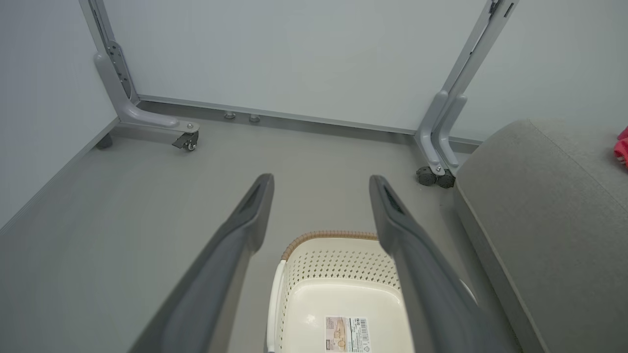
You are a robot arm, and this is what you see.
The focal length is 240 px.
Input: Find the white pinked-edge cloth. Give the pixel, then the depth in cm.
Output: I don't see any white pinked-edge cloth in this image.
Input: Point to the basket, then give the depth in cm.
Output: (338, 260), 51.2 cm
